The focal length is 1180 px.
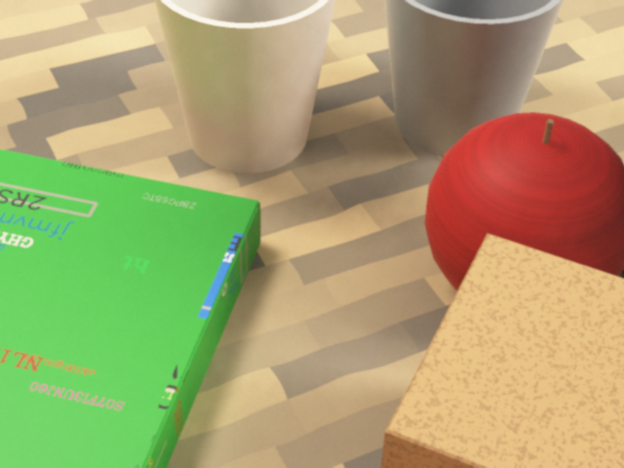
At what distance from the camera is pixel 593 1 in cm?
65.0

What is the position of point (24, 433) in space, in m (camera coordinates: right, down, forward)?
(-0.099, 0.069, 0.409)

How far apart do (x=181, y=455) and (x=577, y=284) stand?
0.157 meters

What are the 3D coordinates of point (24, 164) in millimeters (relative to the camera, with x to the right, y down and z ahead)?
(-122, -30, 507)

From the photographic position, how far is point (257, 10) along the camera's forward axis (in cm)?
55.0

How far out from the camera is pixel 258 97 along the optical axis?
0.504 m

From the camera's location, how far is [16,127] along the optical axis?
56.2 cm

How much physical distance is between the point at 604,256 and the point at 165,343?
0.547 ft

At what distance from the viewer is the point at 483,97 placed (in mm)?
521

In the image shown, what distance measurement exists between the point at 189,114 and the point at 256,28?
0.071m

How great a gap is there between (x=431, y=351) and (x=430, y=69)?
0.625 feet

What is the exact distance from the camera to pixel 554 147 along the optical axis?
17.36 inches

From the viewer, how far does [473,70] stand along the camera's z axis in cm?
50.7

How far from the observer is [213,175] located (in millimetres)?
541

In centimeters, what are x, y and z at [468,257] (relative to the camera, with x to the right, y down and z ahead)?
(5.9, 0.9, 44.4)

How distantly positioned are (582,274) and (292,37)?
0.552 ft

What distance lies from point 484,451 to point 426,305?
158 mm

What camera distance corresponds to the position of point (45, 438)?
40.7 centimetres
